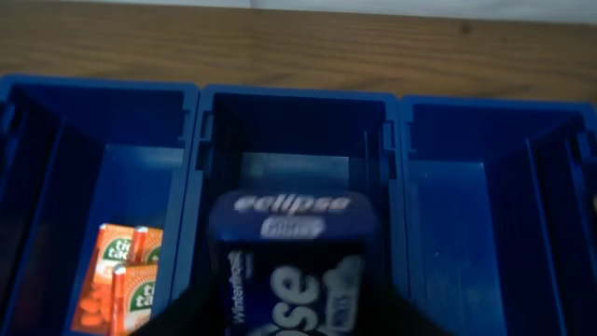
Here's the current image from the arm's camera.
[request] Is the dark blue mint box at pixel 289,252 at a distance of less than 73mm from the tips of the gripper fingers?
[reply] yes
